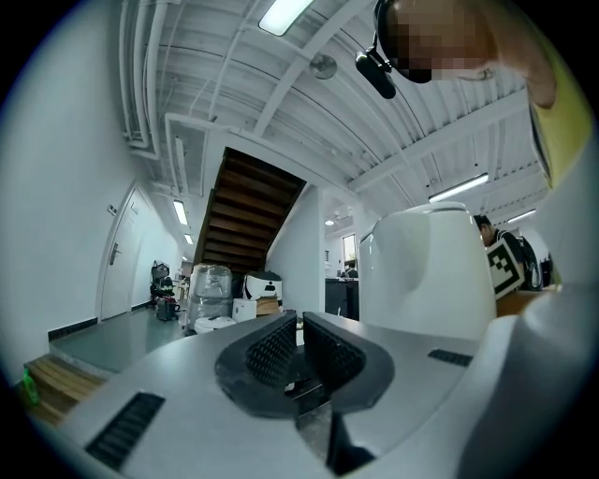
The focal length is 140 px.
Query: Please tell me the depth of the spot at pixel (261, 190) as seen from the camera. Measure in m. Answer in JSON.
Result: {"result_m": 2.089}
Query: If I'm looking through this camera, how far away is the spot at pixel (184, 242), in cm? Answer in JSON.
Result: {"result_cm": 433.7}
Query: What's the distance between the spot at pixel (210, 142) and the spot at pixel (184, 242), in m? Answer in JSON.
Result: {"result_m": 4.443}
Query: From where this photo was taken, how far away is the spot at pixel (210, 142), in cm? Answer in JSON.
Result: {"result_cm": 135.8}
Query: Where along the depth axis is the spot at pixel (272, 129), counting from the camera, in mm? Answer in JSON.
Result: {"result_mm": 1480}
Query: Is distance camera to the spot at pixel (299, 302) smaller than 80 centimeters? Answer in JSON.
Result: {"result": false}
